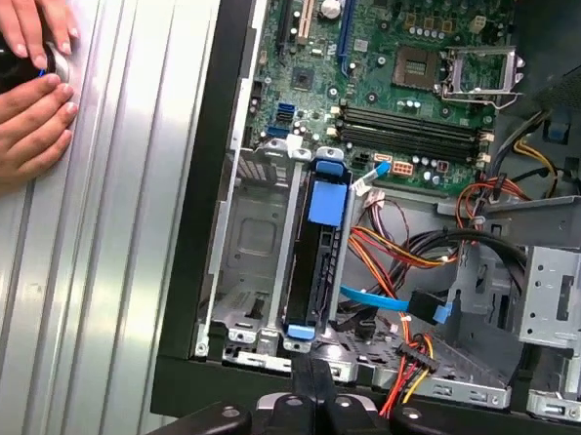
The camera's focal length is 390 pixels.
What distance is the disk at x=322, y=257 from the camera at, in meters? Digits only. 0.247
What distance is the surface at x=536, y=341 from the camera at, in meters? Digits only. 0.237
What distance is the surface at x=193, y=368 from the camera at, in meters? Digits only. 0.223
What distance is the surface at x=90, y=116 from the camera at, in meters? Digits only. 0.402
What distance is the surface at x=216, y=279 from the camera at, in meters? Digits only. 0.231
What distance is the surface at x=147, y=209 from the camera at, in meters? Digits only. 0.400
